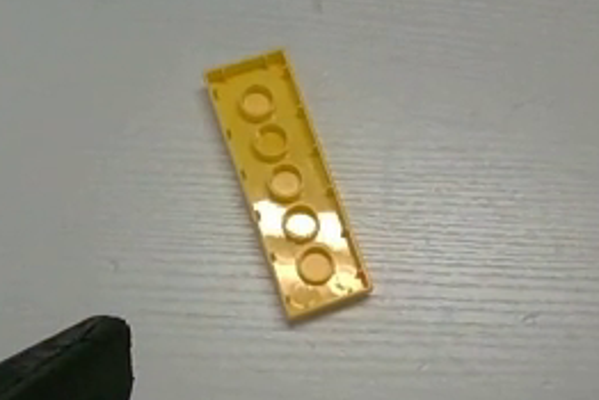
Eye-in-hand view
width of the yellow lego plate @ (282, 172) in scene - 31mm
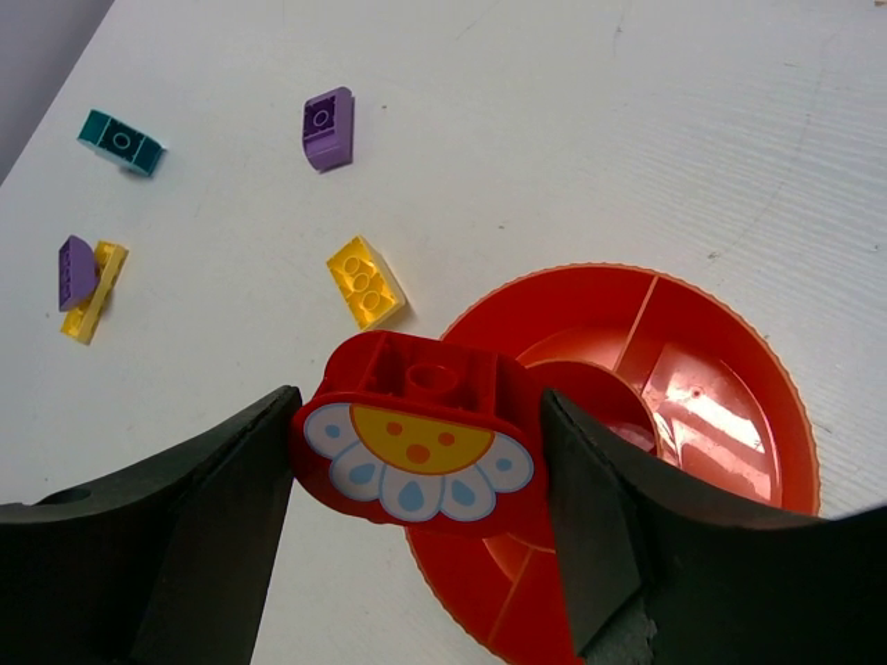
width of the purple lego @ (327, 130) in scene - 38mm
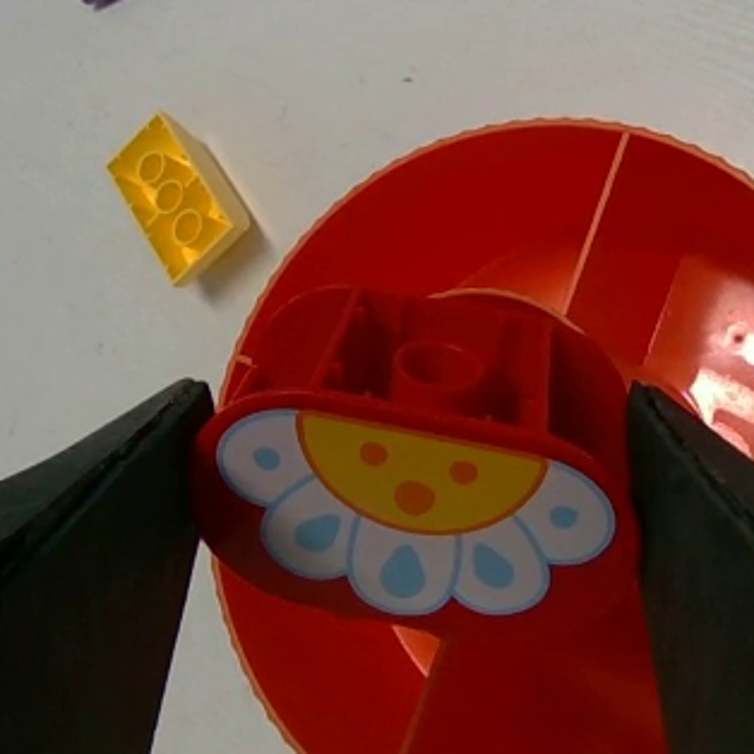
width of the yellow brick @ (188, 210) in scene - 36mm
